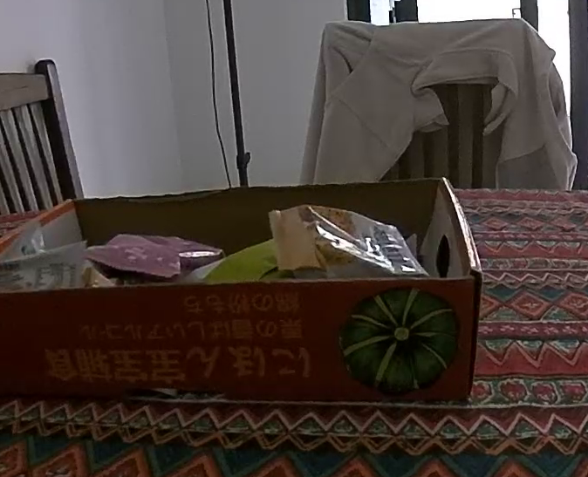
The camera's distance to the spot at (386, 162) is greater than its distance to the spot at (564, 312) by 3 ft.
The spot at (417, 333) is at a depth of 1 ft.
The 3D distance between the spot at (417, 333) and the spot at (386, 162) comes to 3 ft.
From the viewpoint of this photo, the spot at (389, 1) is 7 ft away.
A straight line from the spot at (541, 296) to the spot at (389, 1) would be 6 ft long.
